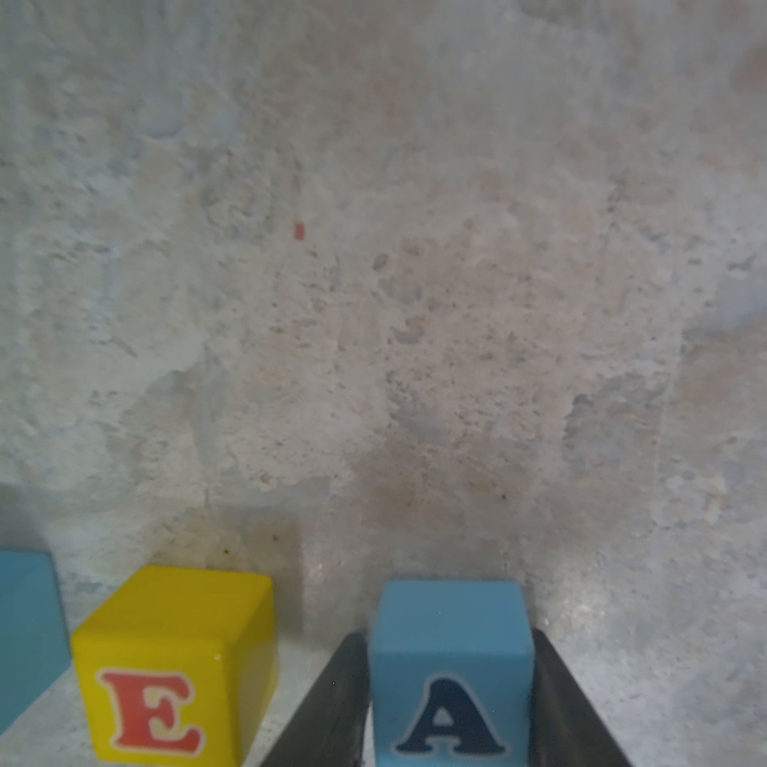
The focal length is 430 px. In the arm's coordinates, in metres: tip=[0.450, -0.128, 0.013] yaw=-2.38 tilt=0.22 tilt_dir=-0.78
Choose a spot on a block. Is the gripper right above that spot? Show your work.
Block: at (449, 670)
Where the gripper would land: (447, 645)
Error right in the picture ≈ 0.000 m
Error up in the picture ≈ 0.013 m, ignoring height (the point only appears below the landing spot because of the viewpoint)
Picture right, in the arm's axes = (cos(yaw), sin(yaw)) = (cos(-2.38), sin(-2.38)) = (-0.724, -0.690)
Picture up, in the arm's axes = (-sin(yaw), cos(yaw)) = (0.690, -0.724)
Move = error right × picture right + error up × picture up = 0.000 × (-0.724, -0.690) + 0.013 × (0.690, -0.724) = (0.009, -0.009) m
New position = tip + move = (0.450, -0.128) + (0.009, -0.009) = (0.459, -0.137) m
Distance to move = √(0.009² + (-0.009)²) = 0.013 m
Lined up (within 0.02 m)? 0.013 < 0.02, so yes
